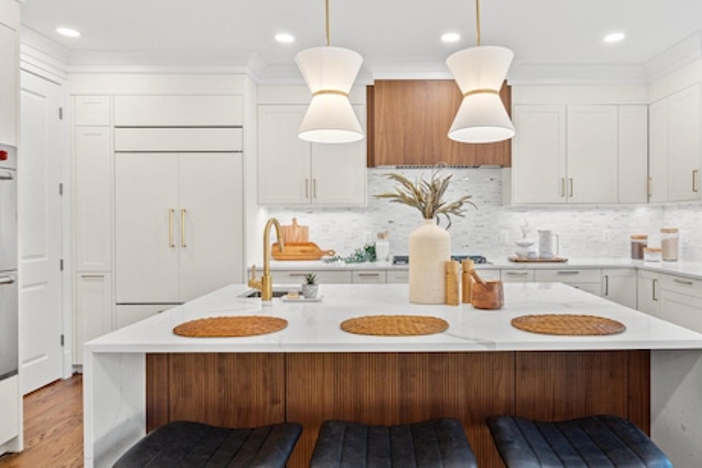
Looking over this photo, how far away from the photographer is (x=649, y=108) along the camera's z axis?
158 inches

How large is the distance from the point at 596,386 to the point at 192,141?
3428 mm

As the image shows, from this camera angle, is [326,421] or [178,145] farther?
[178,145]

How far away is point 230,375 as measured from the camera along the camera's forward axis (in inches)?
69.5

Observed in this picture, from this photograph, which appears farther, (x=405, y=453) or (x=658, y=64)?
(x=658, y=64)

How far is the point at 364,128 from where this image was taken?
421 centimetres

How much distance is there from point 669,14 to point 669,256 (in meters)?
1.99

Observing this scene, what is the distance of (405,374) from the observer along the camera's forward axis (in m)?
1.70

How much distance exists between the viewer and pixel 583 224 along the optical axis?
14.5ft

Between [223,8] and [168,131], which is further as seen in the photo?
[168,131]

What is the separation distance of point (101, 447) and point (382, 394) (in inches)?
34.5

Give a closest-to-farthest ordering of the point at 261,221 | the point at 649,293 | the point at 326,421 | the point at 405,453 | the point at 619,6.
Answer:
the point at 405,453, the point at 326,421, the point at 619,6, the point at 649,293, the point at 261,221

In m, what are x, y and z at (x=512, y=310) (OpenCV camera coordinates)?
(0.64, 0.30, 1.86)

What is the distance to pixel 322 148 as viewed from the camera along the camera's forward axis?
166 inches

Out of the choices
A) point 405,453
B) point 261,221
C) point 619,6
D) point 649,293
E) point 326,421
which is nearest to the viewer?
point 405,453

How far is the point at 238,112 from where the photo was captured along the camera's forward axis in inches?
157

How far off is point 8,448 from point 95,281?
4.91 feet

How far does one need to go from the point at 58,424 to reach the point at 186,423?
2.11 m

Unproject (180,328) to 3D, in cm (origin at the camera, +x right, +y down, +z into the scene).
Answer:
(-56, 31, 168)

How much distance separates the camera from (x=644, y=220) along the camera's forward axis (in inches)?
170

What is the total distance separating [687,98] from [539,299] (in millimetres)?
2597

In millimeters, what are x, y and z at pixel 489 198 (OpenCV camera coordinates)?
(1332, -336, 4501)

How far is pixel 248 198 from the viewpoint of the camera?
4047 millimetres
